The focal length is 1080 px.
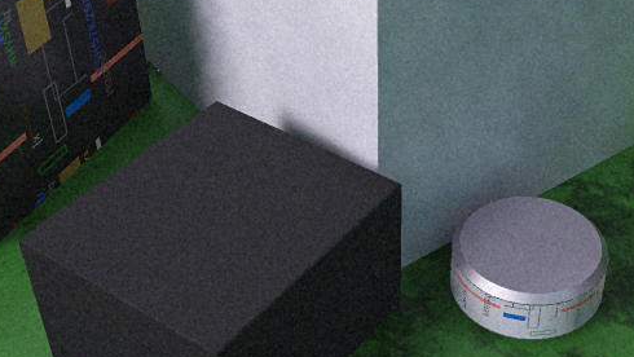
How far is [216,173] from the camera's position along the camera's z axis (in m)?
0.55

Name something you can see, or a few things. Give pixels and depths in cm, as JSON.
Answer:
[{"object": "can", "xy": [528, 268], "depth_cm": 56.4}]

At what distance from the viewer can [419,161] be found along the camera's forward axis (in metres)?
0.58

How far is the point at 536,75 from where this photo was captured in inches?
23.47

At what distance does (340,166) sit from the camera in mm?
553

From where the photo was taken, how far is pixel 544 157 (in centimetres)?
64.3

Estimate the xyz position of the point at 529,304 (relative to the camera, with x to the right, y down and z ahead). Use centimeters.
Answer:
(10.9, 6.5, 55.0)

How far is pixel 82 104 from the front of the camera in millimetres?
685

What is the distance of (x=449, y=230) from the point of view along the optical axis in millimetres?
627

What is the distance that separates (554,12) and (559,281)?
0.14 m

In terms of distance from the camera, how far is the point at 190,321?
18.70 inches

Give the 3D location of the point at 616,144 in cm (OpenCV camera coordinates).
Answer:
(19.3, -2.2, 68.4)
